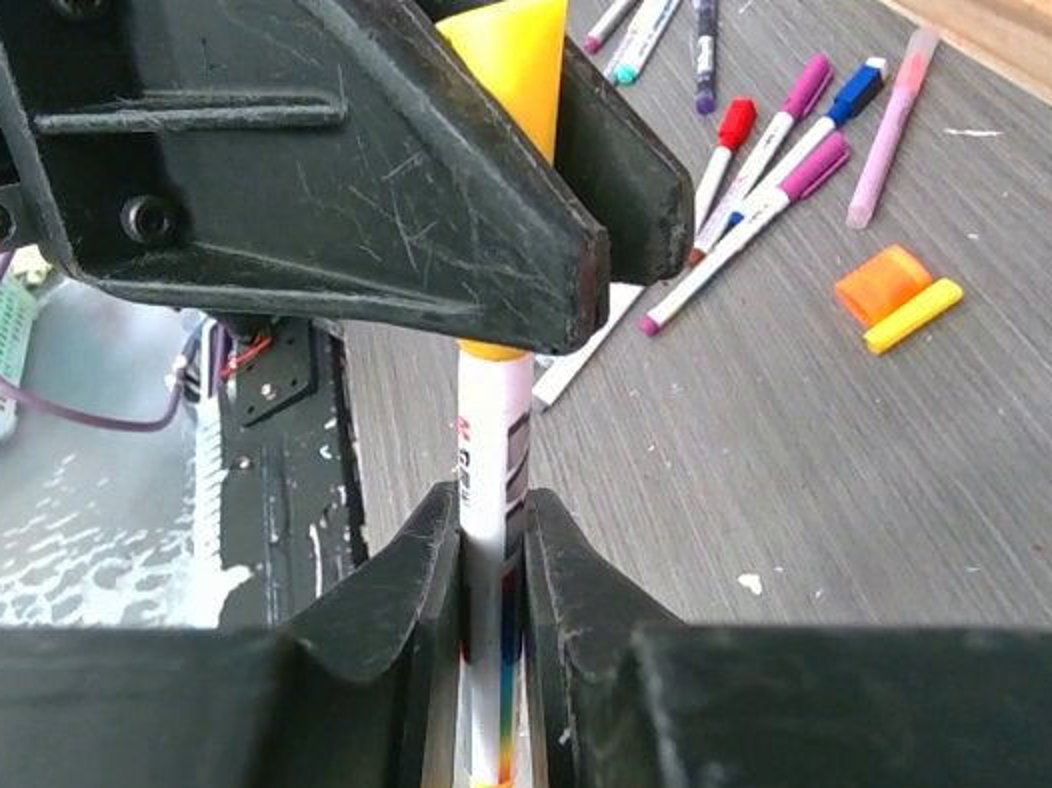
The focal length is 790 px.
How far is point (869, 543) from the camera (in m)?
0.31
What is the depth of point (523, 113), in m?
0.08
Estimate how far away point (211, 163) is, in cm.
10.5
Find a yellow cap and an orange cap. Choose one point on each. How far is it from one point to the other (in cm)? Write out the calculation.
Yellow cap: pixel (509, 41), depth ≈ 8.0 cm
Orange cap: pixel (891, 279), depth ≈ 34.5 cm
Difference in the image plane ≈ 17.1 cm
Depth difference = 34.5 − 8.0 = 26.5 cm
Distance = √(difference in the image plane² + depth difference²) = √(17.1² + 26.5²) = 31.5 cm
